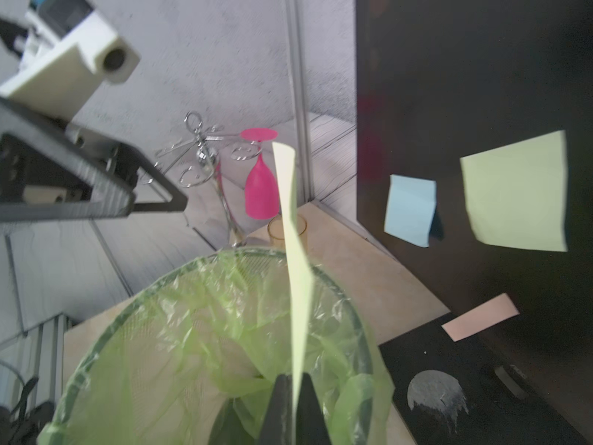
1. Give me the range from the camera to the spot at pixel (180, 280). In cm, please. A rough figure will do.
Roughly 26 cm.
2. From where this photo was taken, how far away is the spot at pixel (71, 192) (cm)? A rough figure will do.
I'd say 16 cm.
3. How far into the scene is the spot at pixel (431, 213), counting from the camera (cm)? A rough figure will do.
Approximately 30 cm.
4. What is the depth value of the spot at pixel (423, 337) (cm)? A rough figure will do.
Looks like 42 cm.
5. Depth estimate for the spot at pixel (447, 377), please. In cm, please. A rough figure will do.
The spot at pixel (447, 377) sits about 37 cm away.
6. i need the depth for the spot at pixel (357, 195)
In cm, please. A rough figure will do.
The camera is 44 cm from the spot at pixel (357, 195).
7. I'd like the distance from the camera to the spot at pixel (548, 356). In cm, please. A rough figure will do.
I'd say 20 cm.
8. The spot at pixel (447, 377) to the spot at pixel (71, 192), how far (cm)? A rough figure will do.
About 49 cm, straight-line.
